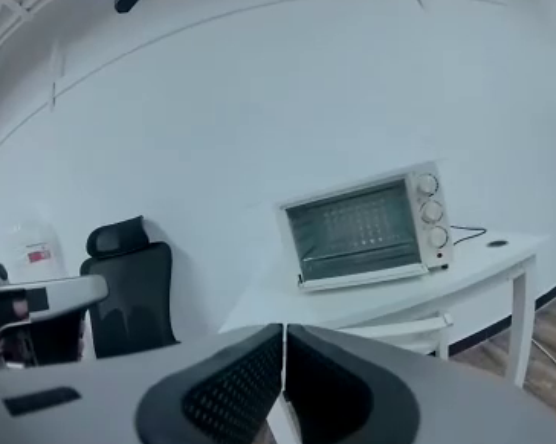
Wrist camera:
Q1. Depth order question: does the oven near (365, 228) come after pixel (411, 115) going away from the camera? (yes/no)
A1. No

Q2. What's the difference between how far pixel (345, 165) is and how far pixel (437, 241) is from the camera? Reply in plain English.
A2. Roughly 22 in.

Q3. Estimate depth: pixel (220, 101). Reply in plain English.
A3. Close to 41 in.

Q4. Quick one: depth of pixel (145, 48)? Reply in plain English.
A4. It's about 42 in away.

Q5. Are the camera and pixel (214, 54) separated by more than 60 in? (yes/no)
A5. No

